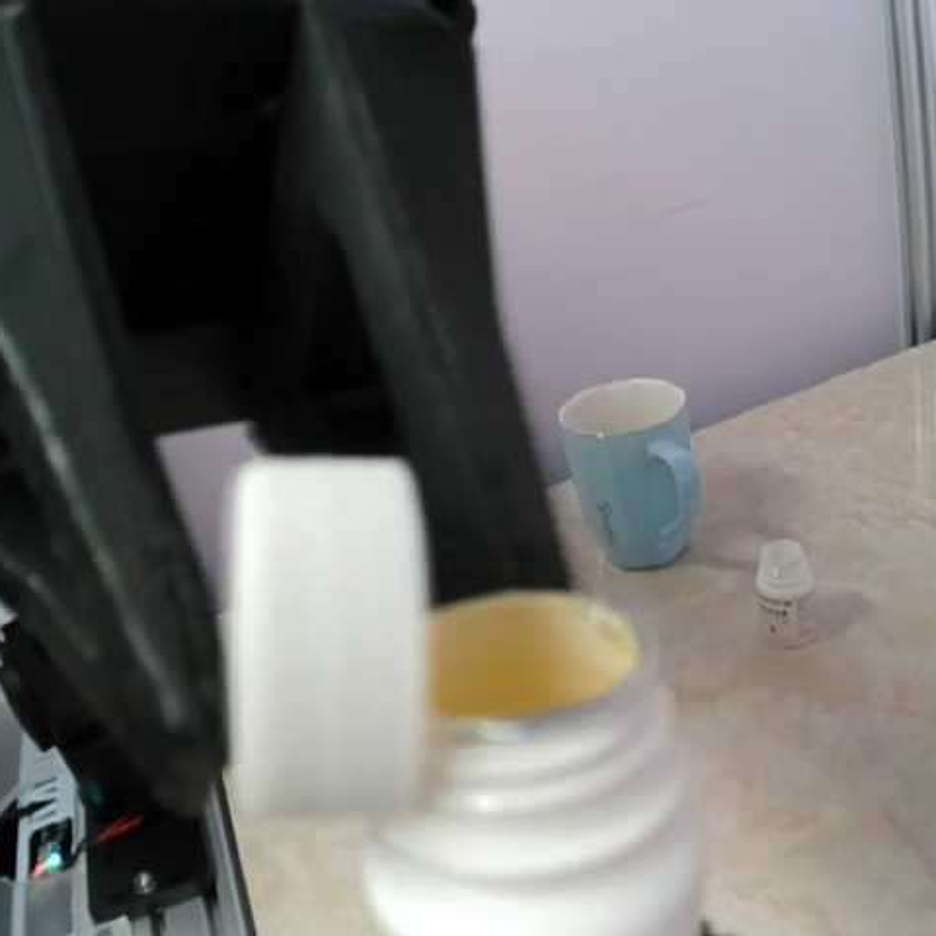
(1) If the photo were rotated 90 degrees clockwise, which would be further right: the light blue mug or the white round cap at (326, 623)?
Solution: the light blue mug
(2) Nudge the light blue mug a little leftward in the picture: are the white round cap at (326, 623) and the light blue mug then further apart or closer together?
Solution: closer together
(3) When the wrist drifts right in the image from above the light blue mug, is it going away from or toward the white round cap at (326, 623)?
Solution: away from
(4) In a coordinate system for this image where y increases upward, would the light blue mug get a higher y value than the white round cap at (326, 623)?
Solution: yes
